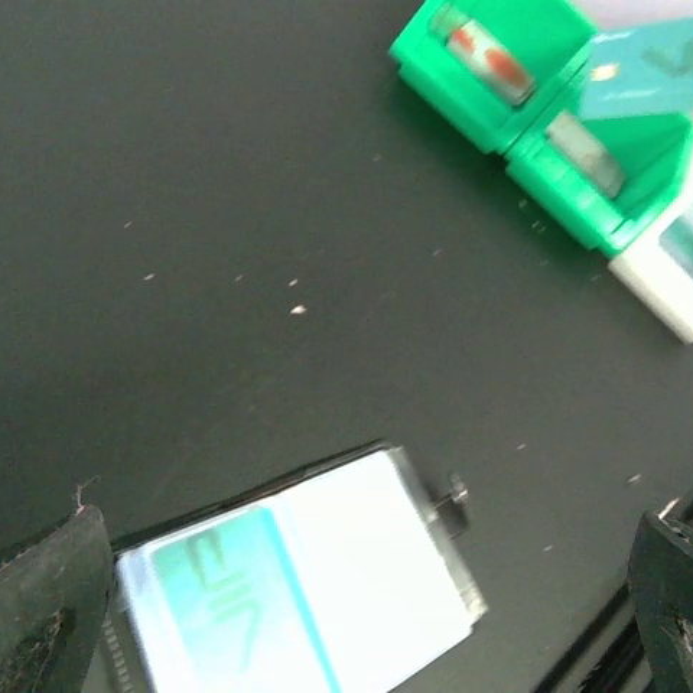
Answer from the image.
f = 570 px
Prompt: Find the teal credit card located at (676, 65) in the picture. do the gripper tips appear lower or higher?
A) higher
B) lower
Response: B) lower

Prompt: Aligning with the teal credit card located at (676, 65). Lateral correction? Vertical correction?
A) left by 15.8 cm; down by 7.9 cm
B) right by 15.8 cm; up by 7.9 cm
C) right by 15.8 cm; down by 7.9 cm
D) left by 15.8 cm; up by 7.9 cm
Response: B) right by 15.8 cm; up by 7.9 cm

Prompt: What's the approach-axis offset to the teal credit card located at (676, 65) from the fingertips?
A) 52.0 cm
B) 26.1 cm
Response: B) 26.1 cm

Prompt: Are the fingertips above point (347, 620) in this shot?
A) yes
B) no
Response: A) yes

